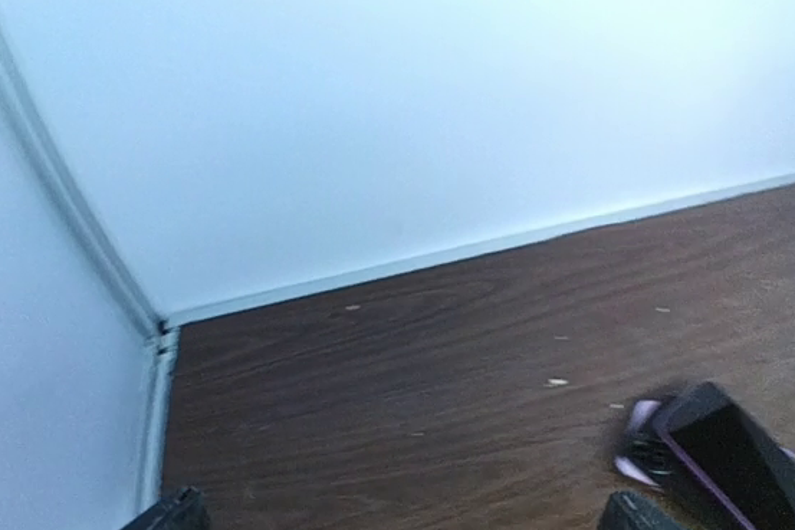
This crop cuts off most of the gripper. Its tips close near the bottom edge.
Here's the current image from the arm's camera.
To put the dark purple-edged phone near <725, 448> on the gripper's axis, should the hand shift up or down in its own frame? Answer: down
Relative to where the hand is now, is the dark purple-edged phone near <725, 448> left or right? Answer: right
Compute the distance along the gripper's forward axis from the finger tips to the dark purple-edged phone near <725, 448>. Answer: 0.148 m
